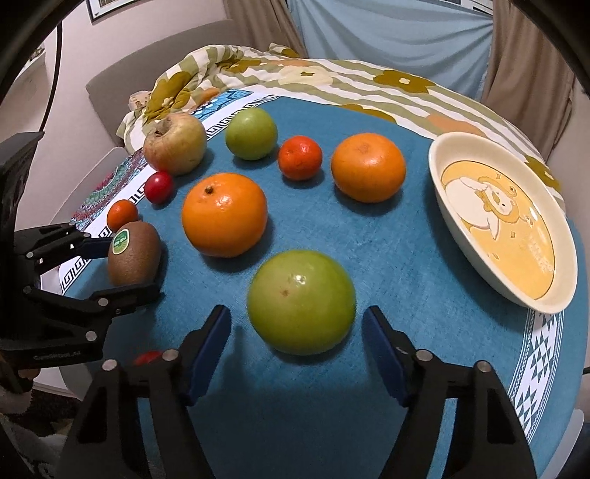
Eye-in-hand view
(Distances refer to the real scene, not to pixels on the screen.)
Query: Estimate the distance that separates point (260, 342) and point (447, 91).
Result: roughly 116.7cm
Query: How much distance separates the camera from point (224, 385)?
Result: roughly 11.5cm
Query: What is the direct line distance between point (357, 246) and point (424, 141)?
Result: roughly 18.3cm
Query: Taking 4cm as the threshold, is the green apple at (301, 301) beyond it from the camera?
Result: yes
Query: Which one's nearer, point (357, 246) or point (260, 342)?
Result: point (260, 342)
